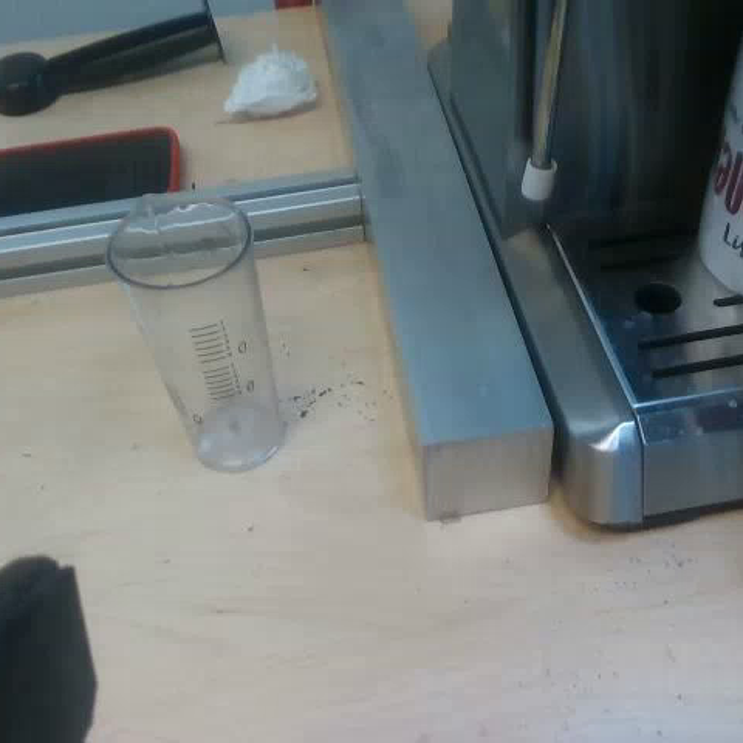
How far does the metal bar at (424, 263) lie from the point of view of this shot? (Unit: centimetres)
41.4 centimetres.
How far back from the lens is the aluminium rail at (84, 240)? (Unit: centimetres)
47.0 centimetres.
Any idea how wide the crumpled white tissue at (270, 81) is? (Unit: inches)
2.0 inches.
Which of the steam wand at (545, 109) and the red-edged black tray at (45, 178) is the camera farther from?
The red-edged black tray.
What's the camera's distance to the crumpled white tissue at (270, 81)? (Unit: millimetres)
573 millimetres.
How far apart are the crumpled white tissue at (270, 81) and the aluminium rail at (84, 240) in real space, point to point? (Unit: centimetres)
17.3 centimetres.
